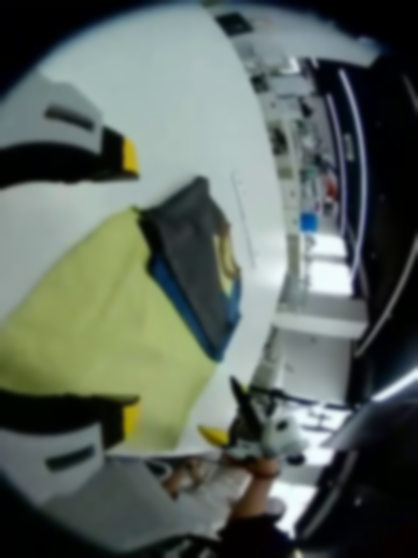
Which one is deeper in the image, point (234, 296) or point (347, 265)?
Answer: point (347, 265)
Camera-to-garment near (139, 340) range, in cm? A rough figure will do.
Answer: 21
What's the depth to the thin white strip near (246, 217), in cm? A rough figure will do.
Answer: 47
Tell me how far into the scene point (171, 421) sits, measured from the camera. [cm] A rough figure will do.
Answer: 27
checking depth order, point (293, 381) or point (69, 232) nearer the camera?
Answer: point (69, 232)
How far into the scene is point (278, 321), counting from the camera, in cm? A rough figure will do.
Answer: 447
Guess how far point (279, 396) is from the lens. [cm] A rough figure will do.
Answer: 79
